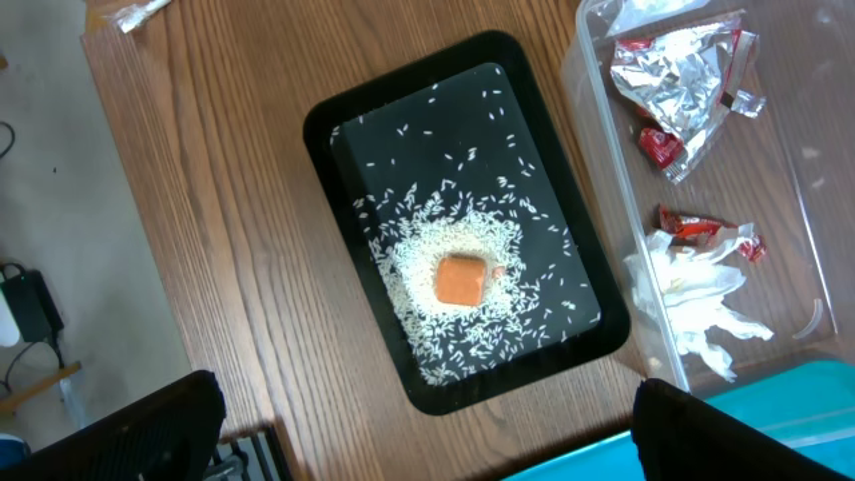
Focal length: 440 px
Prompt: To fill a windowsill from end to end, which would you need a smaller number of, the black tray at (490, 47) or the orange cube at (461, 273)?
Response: the black tray

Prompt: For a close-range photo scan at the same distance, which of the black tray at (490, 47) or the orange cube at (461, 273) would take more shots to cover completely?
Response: the black tray

